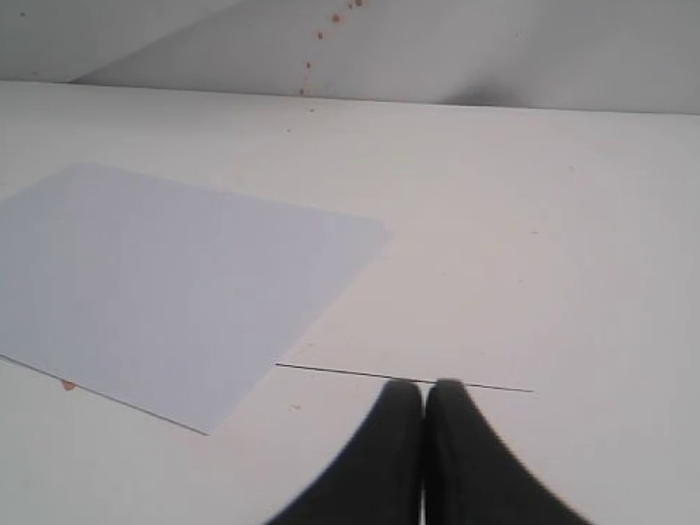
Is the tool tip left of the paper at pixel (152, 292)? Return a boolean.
false
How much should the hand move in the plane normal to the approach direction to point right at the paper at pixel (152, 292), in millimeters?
left 163 millimeters; down 94 millimeters
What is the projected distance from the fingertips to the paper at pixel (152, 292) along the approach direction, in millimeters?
312 millimeters
